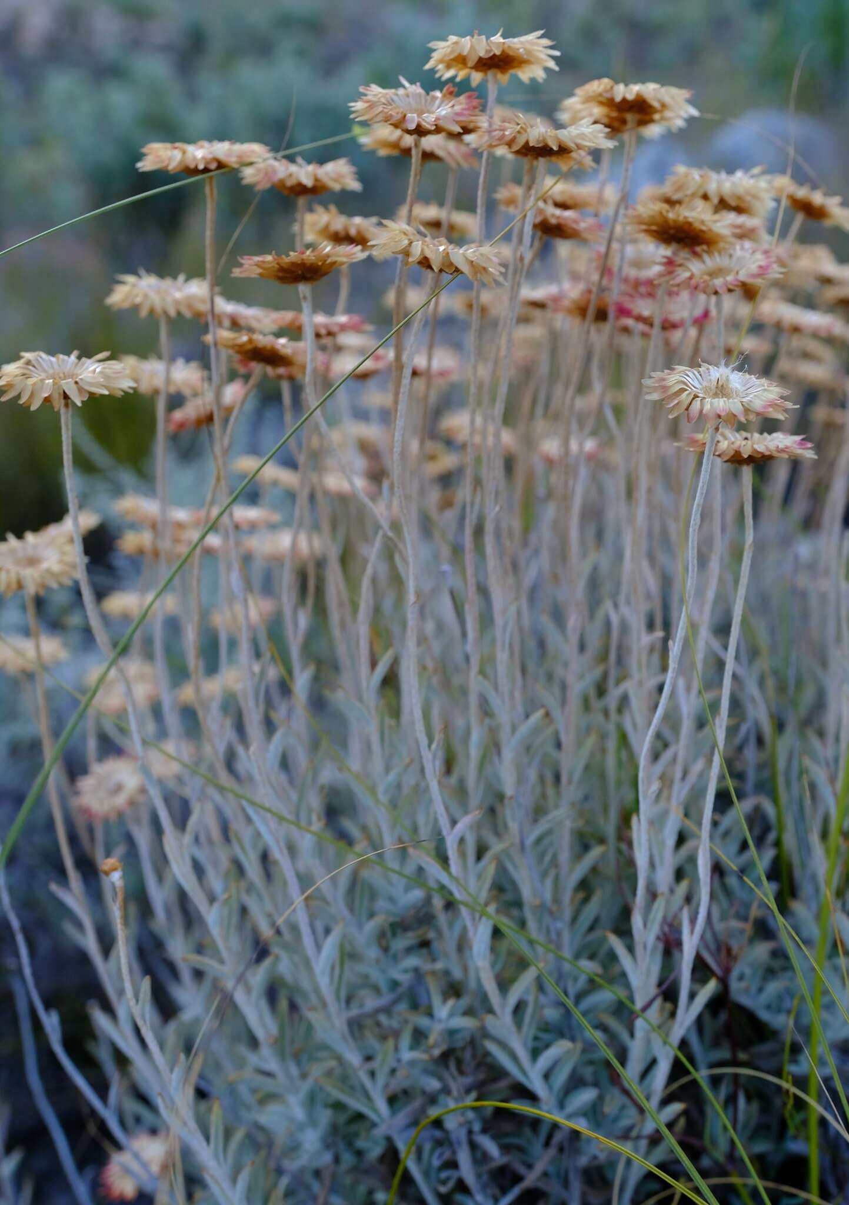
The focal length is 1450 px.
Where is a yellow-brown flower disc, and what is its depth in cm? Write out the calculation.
Location: (629, 106)
Endpoints: (561, 104), (698, 110)
Size in pixels = √((698 - 561)² + (110 - 104)²) = 137 px
Actual size ≈ 3.7 cm
Depth = focal length × actual size / size in pixels = 1450 × 3.7 / 137 = 39.2 cm
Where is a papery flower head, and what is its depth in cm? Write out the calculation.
Location: (716, 394)
Endpoints: (643, 383), (790, 404)
Size in pixels = √((790 - 643)² + (404 - 383)²) = 148 px
Actual size ≈ 3.3 cm
Depth = focal length × actual size / size in pixels = 1450 × 3.3 / 148 = 32.3 cm
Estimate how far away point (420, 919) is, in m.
0.468
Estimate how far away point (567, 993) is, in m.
0.439
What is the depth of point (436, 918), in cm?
45.7
